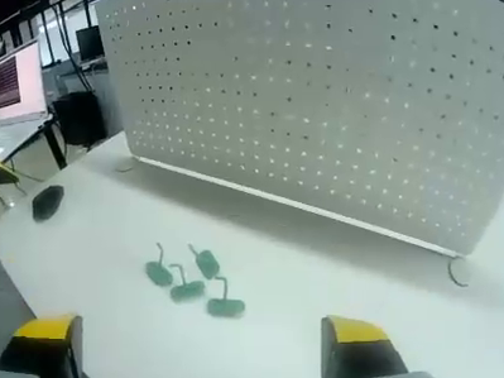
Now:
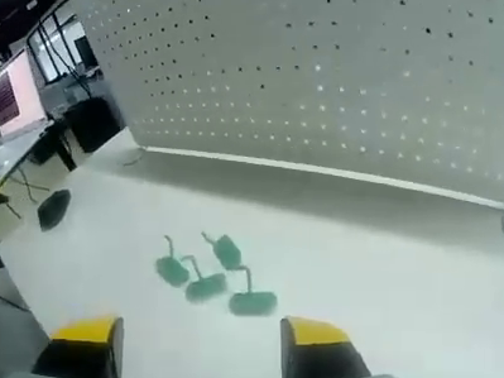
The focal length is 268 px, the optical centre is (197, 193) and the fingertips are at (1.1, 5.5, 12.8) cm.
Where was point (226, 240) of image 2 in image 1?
[208, 254]
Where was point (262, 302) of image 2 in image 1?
[233, 308]
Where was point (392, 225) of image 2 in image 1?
[349, 258]
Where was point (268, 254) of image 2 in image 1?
[244, 270]
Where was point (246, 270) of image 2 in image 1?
[224, 281]
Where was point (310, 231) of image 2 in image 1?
[279, 255]
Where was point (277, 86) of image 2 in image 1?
[268, 129]
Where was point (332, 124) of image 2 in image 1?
[310, 168]
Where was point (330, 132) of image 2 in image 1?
[307, 174]
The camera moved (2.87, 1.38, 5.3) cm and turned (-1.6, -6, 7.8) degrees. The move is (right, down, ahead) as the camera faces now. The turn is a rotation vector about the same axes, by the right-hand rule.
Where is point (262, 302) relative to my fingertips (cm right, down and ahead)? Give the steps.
In image 1: (233, 308)
Lens distortion: significant, but it mostly cancels in the depth
With the camera's turn undone = (233, 308) rotated by (1.6, 6, -7.8) degrees = (277, 294)
Disparity in x = 277 − 262 = 15 px
Pixels from centre = 277 − 197 = 80 px
Depth = (focal length × move right − pixels from centre × move ahead) ÷ disparity = (268 × 2.87 − 80 × 5.3) ÷ 15 = (769.16 − 424) ÷ 15 = 345.16 ÷ 15 = 23.0 cm
Right of the camera ≈ 6.0 cm
Down from the camera ≈ 10.2 cm
Offset = (right, down, depth) − fingertips = (6.0, 10.2, 23.0) − (1.1, 5.5, 12.8) = (4.9, 4.7, 10.2) cm
Between the fingers? no
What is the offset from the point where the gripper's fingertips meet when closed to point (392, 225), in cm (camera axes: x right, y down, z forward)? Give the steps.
In image 1: (349, 258)
Lens distortion: too large to triangulate
Estimated depth ≈ 24.6 cm
Right of the camera ≈ 22.2 cm
Down from the camera ≈ 3.7 cm
Offset = (right, down, depth) − fingertips = (22.2, 3.7, 24.6) − (1.1, 5.5, 12.8) = (21.1, -1.8, 11.8) cm
Between the fingers? no
